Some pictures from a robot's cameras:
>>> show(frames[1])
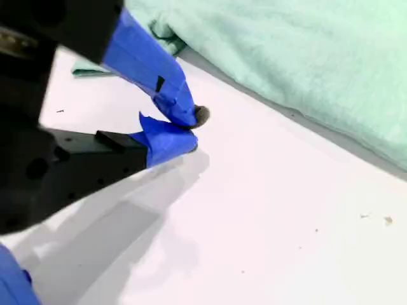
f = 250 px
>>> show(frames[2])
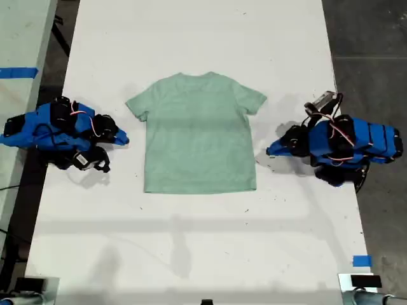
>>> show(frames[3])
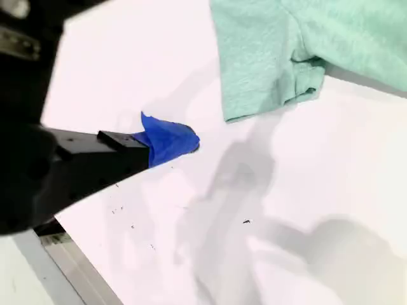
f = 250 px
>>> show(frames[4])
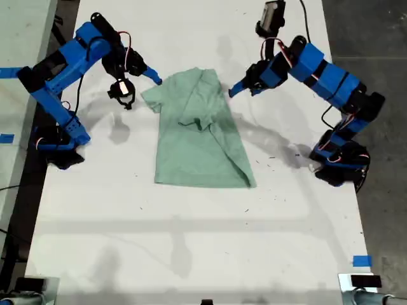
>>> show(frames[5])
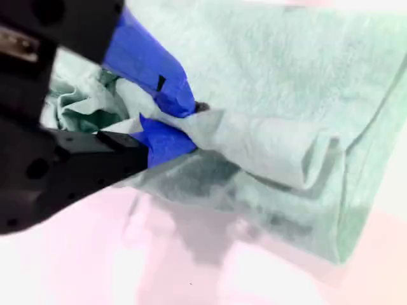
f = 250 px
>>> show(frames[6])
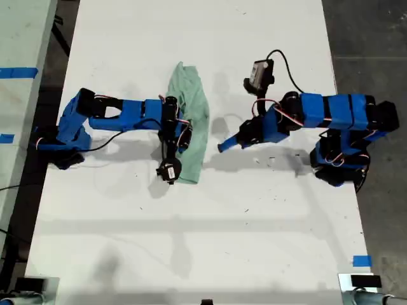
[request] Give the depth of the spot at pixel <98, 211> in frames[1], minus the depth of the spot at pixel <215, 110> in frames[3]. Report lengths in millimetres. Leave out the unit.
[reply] -57
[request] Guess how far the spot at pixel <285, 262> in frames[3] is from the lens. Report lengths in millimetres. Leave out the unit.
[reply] 139
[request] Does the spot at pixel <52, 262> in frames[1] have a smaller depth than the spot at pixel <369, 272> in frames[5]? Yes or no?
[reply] No.
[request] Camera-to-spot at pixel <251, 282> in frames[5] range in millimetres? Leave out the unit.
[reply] 98
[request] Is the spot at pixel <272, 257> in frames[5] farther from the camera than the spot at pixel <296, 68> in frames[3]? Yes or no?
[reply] No.
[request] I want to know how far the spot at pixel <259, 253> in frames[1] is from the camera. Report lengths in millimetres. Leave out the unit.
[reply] 87
